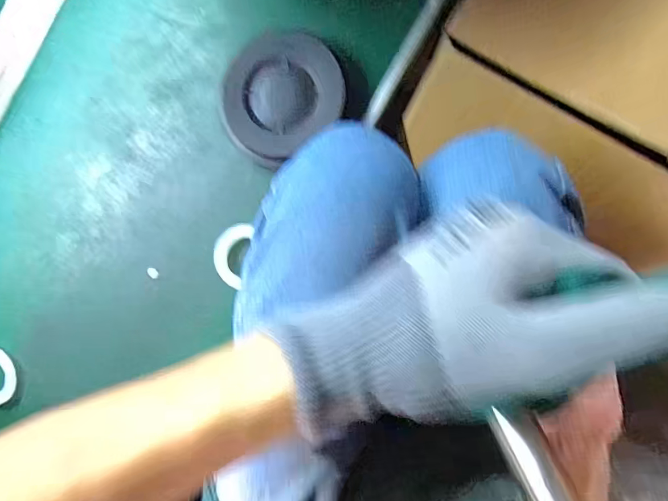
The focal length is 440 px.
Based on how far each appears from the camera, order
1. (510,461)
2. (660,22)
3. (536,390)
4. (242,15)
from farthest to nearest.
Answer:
(242,15) > (660,22) > (510,461) > (536,390)

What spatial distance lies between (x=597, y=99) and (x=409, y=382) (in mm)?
312

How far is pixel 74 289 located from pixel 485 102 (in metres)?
0.42

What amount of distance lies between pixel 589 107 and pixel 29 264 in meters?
0.53

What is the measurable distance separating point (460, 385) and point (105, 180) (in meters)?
0.40

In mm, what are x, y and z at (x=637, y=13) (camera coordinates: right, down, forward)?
(233, -182, 341)

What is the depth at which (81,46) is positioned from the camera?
0.44 m

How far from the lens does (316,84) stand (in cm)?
38.9

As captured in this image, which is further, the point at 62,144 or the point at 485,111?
the point at 62,144

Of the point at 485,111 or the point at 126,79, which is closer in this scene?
the point at 485,111

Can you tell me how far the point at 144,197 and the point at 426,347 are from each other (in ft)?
1.17

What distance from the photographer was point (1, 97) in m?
0.45

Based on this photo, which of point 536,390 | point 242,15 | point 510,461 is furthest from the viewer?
point 242,15

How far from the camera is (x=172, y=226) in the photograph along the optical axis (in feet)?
1.41

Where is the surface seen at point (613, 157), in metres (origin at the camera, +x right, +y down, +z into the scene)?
(0.230, -0.076, 0.365)

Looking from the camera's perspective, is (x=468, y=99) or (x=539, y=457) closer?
(x=539, y=457)

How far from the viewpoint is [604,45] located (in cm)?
35.0

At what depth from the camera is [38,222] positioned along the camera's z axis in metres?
0.44

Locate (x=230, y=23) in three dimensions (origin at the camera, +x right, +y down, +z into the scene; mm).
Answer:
(-98, -215, 421)

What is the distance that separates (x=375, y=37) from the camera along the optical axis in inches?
15.88

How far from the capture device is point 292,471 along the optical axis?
311 millimetres

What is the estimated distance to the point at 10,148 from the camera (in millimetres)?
445

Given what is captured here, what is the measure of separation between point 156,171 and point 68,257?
0.407ft
